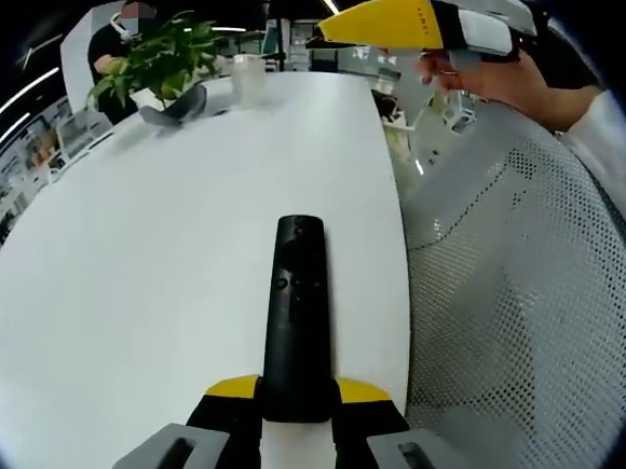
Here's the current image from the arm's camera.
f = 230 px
Input: From the camera, how far is the long black remote control?
Output: 4.1 inches
Input: How wide does the hand have to open to take the long black remote control?
Output: 1.4 inches
